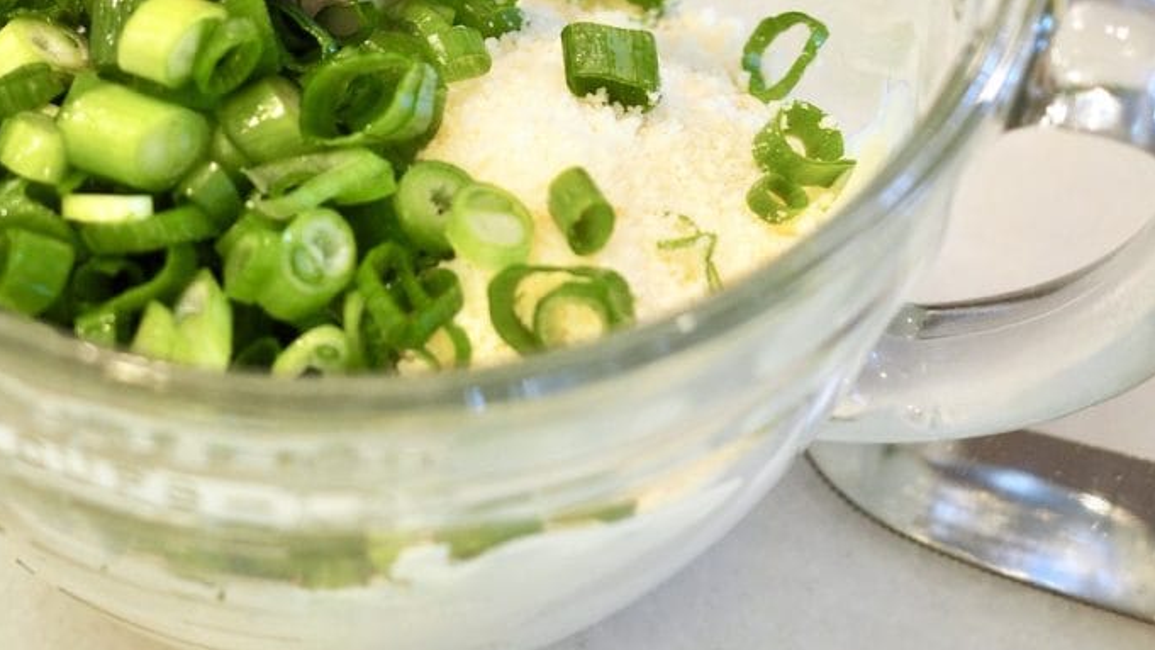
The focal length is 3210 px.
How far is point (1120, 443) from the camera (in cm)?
43.3
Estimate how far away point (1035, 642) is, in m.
0.413
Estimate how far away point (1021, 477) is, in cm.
42.7
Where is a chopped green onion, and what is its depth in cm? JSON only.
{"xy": [131, 134], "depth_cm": 37.7}
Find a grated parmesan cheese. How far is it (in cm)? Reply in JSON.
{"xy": [616, 155], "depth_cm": 39.2}
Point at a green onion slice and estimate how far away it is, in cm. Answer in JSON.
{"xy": [558, 306], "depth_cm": 36.7}
